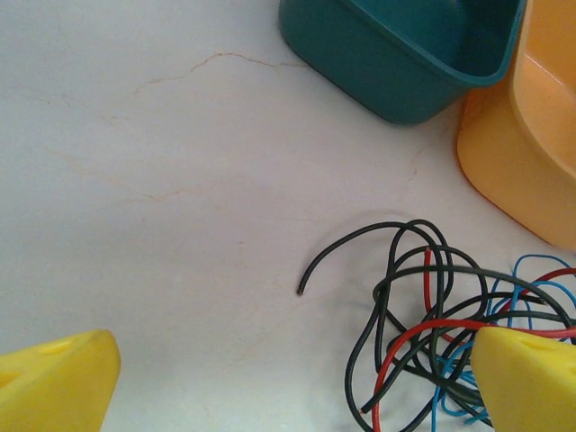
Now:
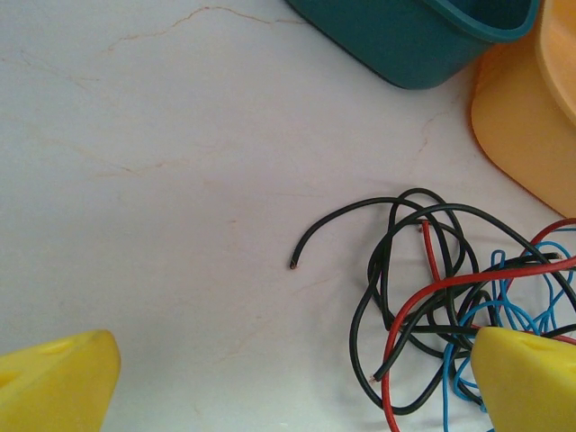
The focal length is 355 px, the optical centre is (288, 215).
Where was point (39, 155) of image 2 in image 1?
[75, 183]
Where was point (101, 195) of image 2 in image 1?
[127, 218]
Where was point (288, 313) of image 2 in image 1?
[289, 325]
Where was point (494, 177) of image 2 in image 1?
[479, 204]
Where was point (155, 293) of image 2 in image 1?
[172, 305]
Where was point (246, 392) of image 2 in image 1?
[250, 395]
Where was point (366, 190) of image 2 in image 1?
[360, 215]
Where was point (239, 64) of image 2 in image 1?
[248, 103]
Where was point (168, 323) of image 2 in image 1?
[183, 332]
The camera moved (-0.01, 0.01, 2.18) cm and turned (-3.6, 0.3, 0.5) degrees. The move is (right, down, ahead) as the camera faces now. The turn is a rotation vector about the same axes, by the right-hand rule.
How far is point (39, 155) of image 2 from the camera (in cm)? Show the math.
In image 1: (75, 183)
Lens distortion: small
With the camera's turn undone = (75, 183) rotated by (3.6, -0.3, -0.5) degrees = (70, 162)
Parallax in x = 70 - 39 = 31 px
Pixels from centre = 70 - 288 = -218 px
Depth = (focal length * move right - pixels from centre * move ahead) / parallax = (355 * (-0.01) - (-218) * 2.18) / 31 = (-3.55 - (-475.24)) / 31 = 471.69 / 31 = 15.2 cm
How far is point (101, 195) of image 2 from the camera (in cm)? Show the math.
In image 1: (127, 218)
Lens distortion: small
With the camera's turn undone = (127, 218) rotated by (3.6, -0.3, -0.5) degrees = (124, 197)
Parallax in x = 124 - 101 = 23 px
Pixels from centre = 124 - 288 = -164 px
Depth = (focal length * move right - pixels from centre * move ahead) / parallax = (355 * (-0.01) - (-164) * 2.18) / 23 = (-3.55 - (-357.52)) / 23 = 353.97 / 23 = 15.4 cm
